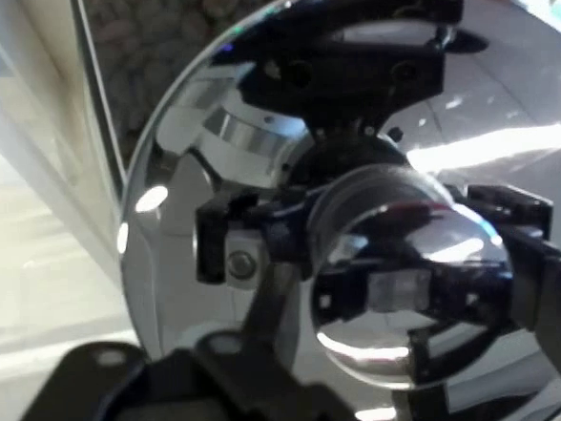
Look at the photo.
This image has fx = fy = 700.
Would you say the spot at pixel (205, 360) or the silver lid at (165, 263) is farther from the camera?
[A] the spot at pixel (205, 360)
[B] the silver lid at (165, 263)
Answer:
B
